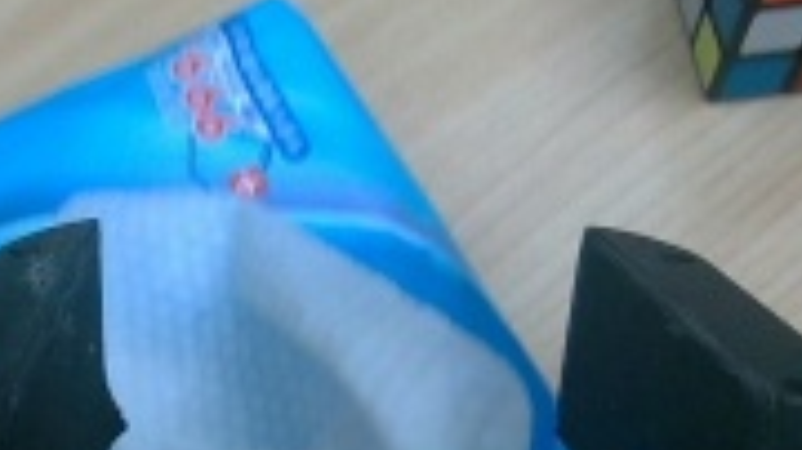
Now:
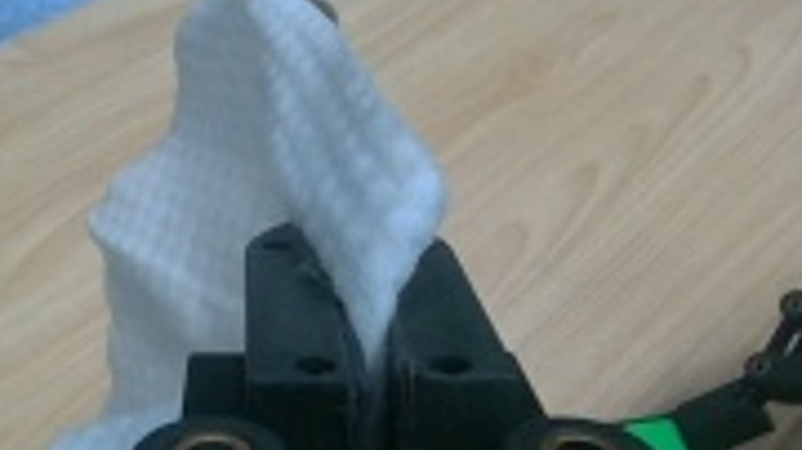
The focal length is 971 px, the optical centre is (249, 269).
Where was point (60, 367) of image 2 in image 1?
out of view
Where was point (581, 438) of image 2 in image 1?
on the gripper
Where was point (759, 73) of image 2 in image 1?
out of view
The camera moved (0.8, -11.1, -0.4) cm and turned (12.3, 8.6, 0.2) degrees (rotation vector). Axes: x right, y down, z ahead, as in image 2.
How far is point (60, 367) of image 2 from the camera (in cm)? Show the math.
In image 1: out of view, so can't triangulate
Depth ≈ 35.7 cm
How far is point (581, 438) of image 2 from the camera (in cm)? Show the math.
In image 1: it moves with the camera, so can't triangulate
Depth ≈ 7.2 cm
